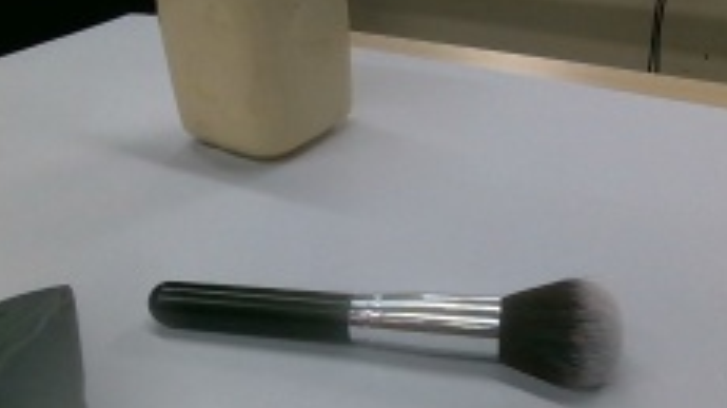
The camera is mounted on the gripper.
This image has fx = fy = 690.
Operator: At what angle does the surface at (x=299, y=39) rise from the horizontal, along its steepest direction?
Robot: Around 90°.
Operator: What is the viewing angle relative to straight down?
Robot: Around 61°.
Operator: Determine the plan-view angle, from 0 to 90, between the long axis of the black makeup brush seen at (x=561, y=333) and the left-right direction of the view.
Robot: Around 15°.
